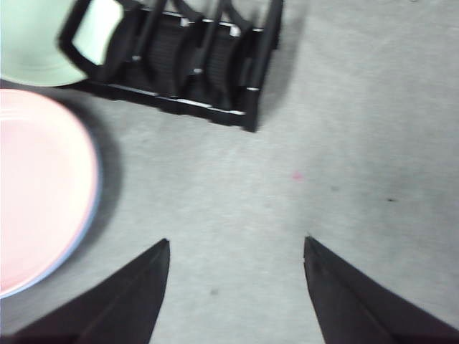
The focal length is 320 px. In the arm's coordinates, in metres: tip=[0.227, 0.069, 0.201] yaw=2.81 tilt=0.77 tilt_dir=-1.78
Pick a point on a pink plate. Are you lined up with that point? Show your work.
Pink plate: pixel (50, 166)
Spot straight below the gripper: (256, 281)
Gap right in the picture ≈ -0.204 m
Gap up in the picture ≈ 0.107 m
Picture right, in the arm's axes = (cos(yaw), sin(yaw)) = (cos(2.81), sin(2.81)) = (-0.946, 0.326)
Picture up, in the arm's axes = (-sin(yaw), cos(yaw)) = (-0.326, -0.946)
Move = gap right * picture right + gap up * picture up = -0.204 * (-0.946, 0.326) + 0.107 * (-0.326, -0.946) = (0.158, -0.168) m
New position = tip + move = (0.227, 0.069) + (0.158, -0.168) = (0.385, -0.099) m
Distance to move = sqrt(0.158^2 + (-0.168)^2) = 0.231 m
Lined up (within 0.02 m)? 0.231 >= 0.02, so no
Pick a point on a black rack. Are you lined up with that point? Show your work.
Black rack: pixel (182, 62)
Spot straight below the gripper: (256, 281)
Gap right in the picture ≈ -0.072 m
Gap up in the picture ≈ 0.211 m
Picture right, in the arm's axes = (cos(yaw), sin(yaw)) = (cos(2.81), sin(2.81)) = (-0.946, 0.326)
Picture up, in the arm's axes = (-sin(yaw), cos(yaw)) = (-0.326, -0.946)
Move = gap right * picture right + gap up * picture up = -0.072 * (-0.946, 0.326) + 0.211 * (-0.326, -0.946) = (-0.001, -0.223) m
New position = tip + move = (0.227, 0.069) + (-0.001, -0.223) = (0.226, -0.154) m
Distance to move = sqrt((-0.001)^2 + (-0.223)^2) = 0.223 m
Lined up (within 0.02 m)? 0.223 >= 0.02, so no
